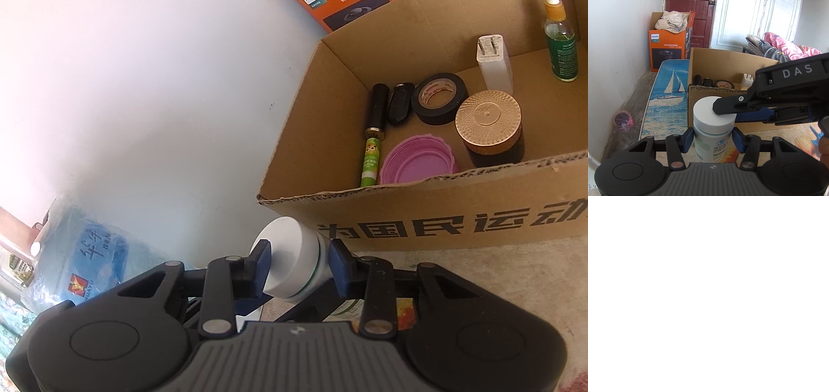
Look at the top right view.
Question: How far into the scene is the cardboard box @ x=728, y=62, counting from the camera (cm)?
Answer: about 37.3 cm

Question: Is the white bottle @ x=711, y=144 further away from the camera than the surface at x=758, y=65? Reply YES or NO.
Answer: NO

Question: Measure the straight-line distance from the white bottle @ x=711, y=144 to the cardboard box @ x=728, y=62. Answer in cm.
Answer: about 30.6 cm

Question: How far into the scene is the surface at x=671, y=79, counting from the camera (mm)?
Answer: about 396 mm

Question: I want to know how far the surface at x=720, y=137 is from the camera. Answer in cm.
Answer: about 11.6 cm

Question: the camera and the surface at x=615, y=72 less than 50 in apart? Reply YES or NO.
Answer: YES

